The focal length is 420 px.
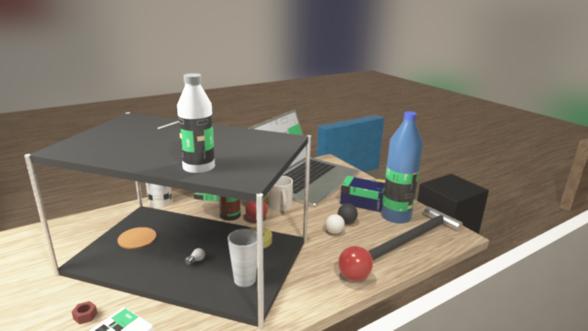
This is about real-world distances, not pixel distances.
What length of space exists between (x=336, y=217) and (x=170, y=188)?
503 millimetres

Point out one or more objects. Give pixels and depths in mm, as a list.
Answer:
- nut (84, 312): 825 mm
- bottle (402, 171): 1133 mm
- box (362, 193): 1250 mm
- ball (348, 213): 1157 mm

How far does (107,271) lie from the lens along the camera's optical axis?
94.8cm

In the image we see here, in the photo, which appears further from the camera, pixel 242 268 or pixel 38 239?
pixel 38 239

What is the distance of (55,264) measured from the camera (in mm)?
941

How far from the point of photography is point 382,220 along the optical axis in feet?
3.963

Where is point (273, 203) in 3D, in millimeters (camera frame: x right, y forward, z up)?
(-61, 1242, -111)

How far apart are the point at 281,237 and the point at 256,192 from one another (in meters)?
0.402

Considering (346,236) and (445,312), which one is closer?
(445,312)

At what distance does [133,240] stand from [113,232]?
0.259 ft

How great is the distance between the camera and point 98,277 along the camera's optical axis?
92.9 centimetres

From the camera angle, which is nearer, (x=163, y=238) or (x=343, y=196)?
(x=163, y=238)

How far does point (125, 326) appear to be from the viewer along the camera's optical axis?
2.178 ft

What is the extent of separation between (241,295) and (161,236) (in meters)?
0.315

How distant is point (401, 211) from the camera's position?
46.51 inches

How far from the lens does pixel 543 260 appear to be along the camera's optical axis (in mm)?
637

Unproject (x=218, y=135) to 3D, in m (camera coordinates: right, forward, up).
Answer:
(-0.173, 0.969, 0.069)

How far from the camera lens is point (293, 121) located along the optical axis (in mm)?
1547
